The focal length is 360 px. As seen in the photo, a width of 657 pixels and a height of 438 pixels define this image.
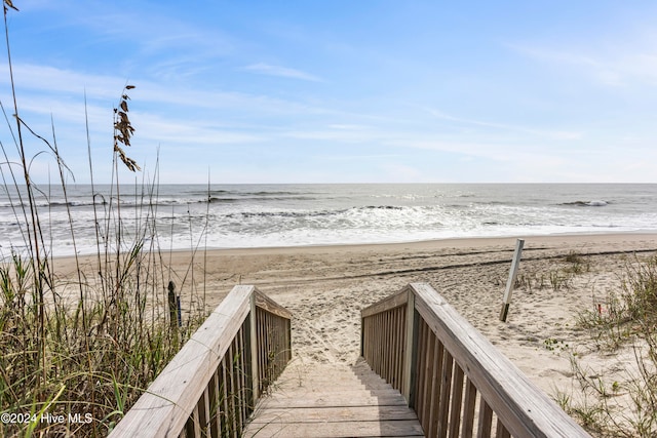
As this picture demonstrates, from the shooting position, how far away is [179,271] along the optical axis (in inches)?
420

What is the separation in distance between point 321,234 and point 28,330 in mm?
16516

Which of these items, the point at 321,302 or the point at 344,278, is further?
the point at 344,278

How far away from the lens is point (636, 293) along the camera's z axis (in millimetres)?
4812

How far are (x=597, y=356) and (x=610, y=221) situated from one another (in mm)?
25306

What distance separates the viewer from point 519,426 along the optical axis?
1.06 meters

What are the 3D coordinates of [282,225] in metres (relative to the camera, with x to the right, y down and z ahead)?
(-2.70, 0.36, 21.30)

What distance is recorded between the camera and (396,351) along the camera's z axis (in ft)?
9.91

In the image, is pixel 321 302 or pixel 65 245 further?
pixel 65 245

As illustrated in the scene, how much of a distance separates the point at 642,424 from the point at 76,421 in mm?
3068

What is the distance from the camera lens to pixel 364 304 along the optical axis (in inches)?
322

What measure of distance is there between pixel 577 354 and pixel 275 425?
359 centimetres

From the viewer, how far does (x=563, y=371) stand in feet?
12.3

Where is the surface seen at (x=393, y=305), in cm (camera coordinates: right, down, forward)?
(55, 73, 306)

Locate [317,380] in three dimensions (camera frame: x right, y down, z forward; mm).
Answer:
(-118, 1760, 3941)

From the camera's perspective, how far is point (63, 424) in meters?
1.37

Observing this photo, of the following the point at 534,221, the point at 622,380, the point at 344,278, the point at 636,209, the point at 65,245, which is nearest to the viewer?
the point at 622,380

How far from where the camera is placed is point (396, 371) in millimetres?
2996

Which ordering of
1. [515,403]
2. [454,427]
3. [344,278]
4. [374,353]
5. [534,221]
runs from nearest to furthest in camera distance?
[515,403] → [454,427] → [374,353] → [344,278] → [534,221]

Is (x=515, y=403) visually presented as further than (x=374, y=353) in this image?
No

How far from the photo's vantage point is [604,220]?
2427 cm

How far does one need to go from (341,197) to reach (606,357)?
4508 cm

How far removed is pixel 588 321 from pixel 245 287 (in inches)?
200
